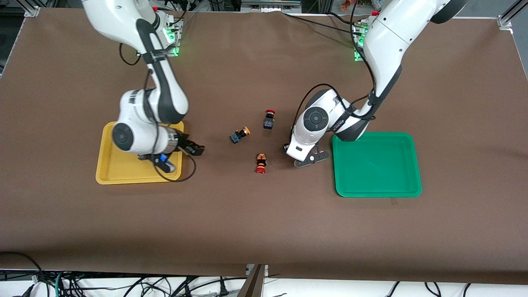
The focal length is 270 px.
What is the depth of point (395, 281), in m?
0.946
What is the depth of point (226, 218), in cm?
101.9
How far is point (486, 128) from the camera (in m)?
1.139
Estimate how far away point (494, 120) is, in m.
1.145
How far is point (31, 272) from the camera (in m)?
0.970
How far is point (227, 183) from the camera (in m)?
1.062
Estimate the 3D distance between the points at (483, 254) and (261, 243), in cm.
80.9
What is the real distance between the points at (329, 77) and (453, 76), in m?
0.559
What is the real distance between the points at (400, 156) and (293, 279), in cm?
64.4
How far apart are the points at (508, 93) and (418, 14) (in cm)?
94.3
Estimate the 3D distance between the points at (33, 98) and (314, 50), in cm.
127.3
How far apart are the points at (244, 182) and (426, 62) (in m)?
0.994
